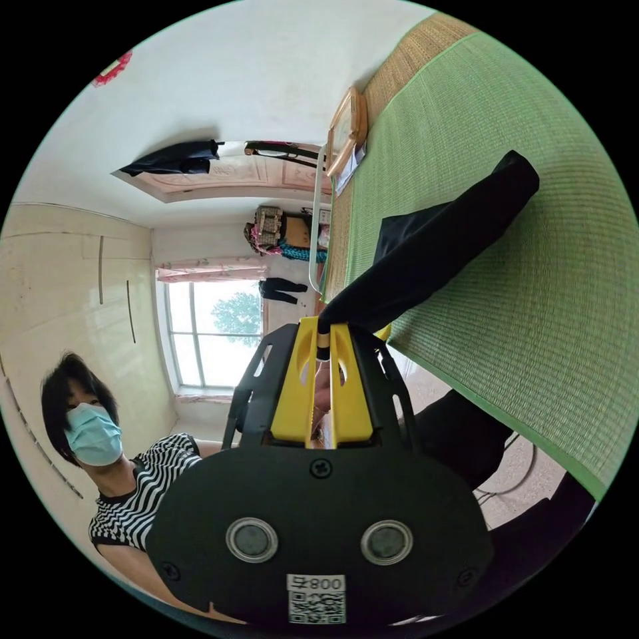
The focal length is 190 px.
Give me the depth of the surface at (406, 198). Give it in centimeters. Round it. Looking through the camera, the surface at (406, 198) is about 34 centimeters away.
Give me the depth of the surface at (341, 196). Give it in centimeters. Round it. Looking through the camera, the surface at (341, 196) is about 75 centimeters away.
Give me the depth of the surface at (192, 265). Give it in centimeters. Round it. Looking through the camera, the surface at (192, 265) is about 250 centimeters away.
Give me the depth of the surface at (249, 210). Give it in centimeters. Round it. Looking through the camera, the surface at (249, 210) is about 205 centimeters away.
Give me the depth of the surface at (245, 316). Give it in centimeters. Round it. Looking through the camera, the surface at (245, 316) is about 322 centimeters away.
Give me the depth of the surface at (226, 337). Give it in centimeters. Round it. Looking through the camera, the surface at (226, 337) is about 330 centimeters away.
